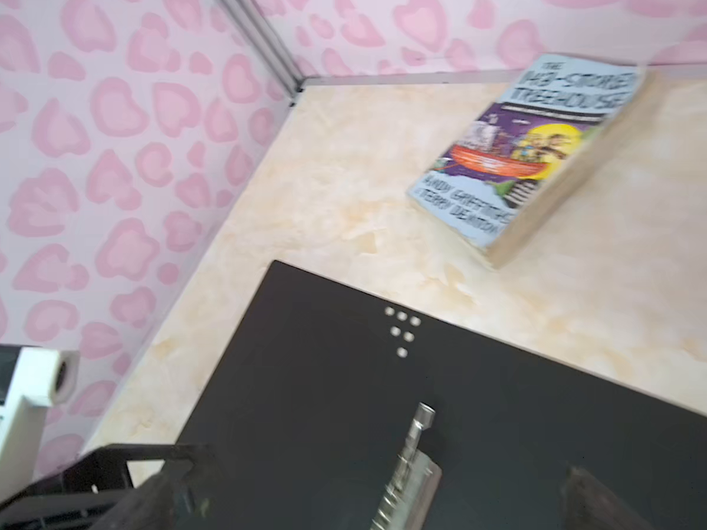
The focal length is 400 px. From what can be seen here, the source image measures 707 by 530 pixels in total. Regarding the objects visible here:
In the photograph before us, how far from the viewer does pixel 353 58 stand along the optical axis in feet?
1.979

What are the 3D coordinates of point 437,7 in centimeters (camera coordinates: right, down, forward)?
(9.8, -27.8, 45.7)

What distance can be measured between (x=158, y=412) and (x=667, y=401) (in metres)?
0.511

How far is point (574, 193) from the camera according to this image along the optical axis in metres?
0.347

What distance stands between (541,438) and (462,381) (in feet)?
0.224

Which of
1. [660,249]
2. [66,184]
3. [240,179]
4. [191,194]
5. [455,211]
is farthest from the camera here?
[240,179]

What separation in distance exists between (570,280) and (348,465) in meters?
0.236

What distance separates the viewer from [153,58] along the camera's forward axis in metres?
0.565

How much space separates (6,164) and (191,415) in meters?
0.355

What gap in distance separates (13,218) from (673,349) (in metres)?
0.685

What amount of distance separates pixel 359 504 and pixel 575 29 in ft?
1.527

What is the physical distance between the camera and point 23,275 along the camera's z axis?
51.8cm

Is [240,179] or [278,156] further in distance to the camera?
[240,179]

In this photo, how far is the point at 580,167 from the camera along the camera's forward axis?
0.333 metres

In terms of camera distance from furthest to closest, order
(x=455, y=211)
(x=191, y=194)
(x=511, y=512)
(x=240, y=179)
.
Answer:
(x=240, y=179)
(x=191, y=194)
(x=455, y=211)
(x=511, y=512)

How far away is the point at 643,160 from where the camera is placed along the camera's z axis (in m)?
0.330

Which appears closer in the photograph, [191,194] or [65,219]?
[65,219]

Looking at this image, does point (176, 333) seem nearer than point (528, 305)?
No

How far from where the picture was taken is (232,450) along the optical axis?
40.9cm

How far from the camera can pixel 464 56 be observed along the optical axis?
494mm

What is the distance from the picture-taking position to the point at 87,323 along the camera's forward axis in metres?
0.582

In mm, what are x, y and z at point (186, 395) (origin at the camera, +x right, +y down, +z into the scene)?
(-200, 147, 480)

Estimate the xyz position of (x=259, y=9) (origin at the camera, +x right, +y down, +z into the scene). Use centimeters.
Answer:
(-14.5, -37.1, 62.3)
